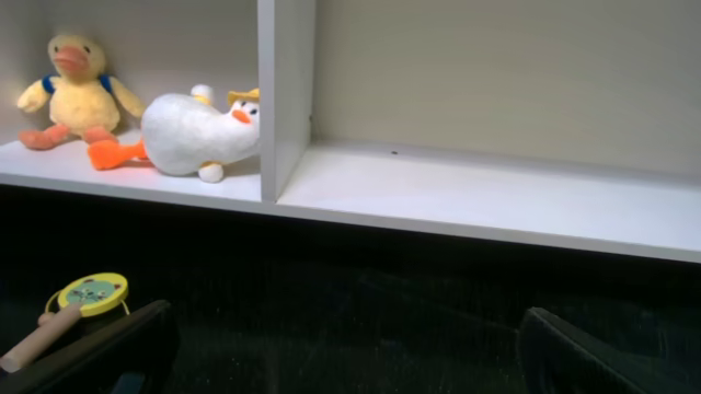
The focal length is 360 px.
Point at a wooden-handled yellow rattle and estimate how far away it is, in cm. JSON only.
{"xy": [81, 296], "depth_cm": 29.3}
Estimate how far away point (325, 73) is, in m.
0.452
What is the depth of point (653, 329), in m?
0.317
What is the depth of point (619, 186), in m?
0.424
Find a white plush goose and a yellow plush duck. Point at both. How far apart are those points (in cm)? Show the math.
White plush goose: at (193, 130), depth ≈ 30.7 cm
Yellow plush duck: at (75, 81), depth ≈ 37.9 cm
Offset in the image plane ≈ 17.3 cm
Depth offset = 37.9 - 30.7 = 7.2 cm
Total distance = sqrt(offset in the image plane^2 + depth offset^2) = sqrt(17.3^2 + 7.2^2) = 18.7 cm
